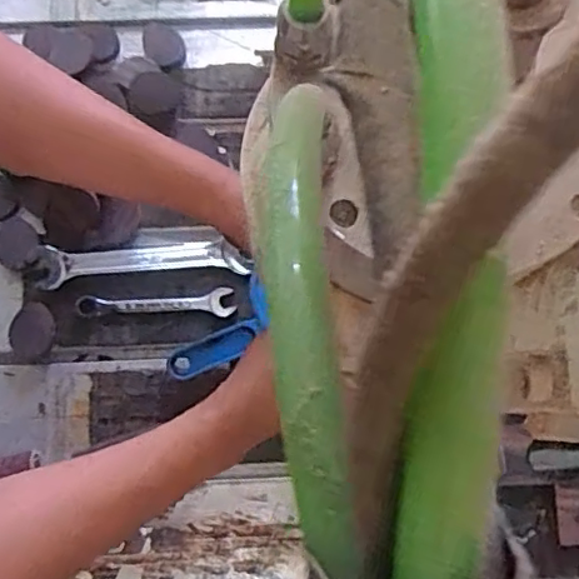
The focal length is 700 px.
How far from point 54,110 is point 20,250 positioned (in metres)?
0.193

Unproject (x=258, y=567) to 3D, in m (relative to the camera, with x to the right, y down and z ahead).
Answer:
(-0.025, 0.221, 0.558)

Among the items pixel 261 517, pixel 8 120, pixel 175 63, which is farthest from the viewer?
pixel 175 63

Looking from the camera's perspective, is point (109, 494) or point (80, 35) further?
point (80, 35)

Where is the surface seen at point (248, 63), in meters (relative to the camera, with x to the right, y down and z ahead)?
(-0.038, -0.208, 0.638)

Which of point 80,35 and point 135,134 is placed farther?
point 80,35

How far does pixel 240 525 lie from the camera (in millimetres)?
565

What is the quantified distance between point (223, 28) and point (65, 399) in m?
0.359

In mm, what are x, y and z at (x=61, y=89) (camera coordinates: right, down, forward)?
(-146, -128, 447)

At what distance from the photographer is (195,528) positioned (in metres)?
0.563

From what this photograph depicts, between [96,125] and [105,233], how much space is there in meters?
0.166

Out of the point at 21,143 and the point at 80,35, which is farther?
the point at 80,35

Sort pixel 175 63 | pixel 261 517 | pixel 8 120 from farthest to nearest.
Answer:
pixel 175 63 > pixel 261 517 > pixel 8 120

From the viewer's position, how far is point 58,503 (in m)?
0.425

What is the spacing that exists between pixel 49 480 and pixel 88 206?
0.833 ft

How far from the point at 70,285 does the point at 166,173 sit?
18.9 centimetres

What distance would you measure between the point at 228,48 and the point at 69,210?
207 millimetres

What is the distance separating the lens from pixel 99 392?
0.581 meters

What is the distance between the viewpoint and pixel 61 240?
0.593 m

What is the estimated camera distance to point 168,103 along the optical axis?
60.6cm

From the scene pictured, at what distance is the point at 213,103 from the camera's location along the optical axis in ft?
2.046

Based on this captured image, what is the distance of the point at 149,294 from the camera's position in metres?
0.589

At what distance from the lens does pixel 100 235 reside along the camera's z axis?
0.595 meters
